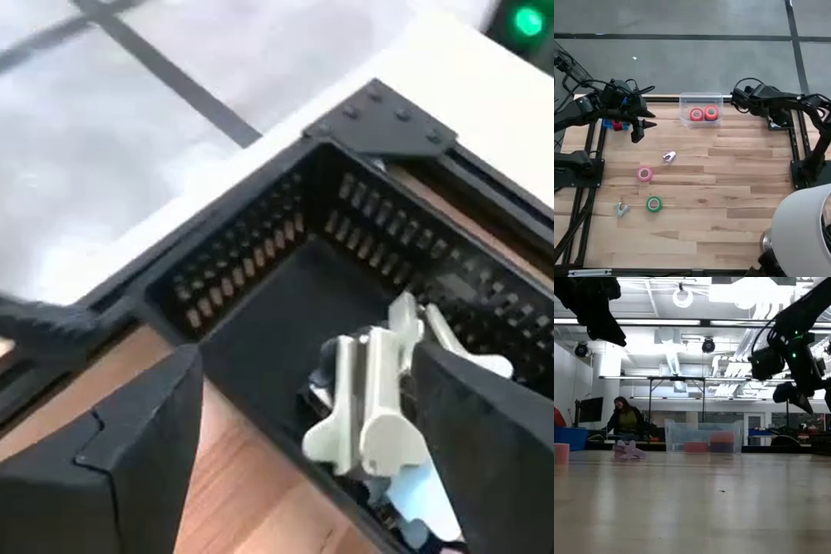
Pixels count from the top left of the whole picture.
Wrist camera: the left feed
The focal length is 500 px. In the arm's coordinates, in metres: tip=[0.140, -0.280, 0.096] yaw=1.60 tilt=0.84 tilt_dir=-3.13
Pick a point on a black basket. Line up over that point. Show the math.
Black basket: pixel (274, 264)
Where the gripper would land: (288, 445)
Error right in the picture ≈ -0.006 m
Error up in the picture ≈ 0.085 m
Picture right, in the arm's axes = (cos(yaw), sin(yaw)) = (cos(1.60), sin(1.60)) = (-0.029, 1.000)
Picture up, in the arm's axes = (-sin(yaw), cos(yaw)) = (-1.000, -0.029)
Move = error right × picture right + error up × picture up = -0.006 × (-0.029, 1.000) + 0.085 × (-1.000, -0.029) = (-0.085, -0.008) m
Target = tip + move = (0.140, -0.280) + (-0.085, -0.008) = (0.055, -0.288) m
Length of the move = √((-0.085)² + (-0.008)²) = 0.085 m
Lined up before the move (within 0.02 m)? 0.085 ≥ 0.02, so no
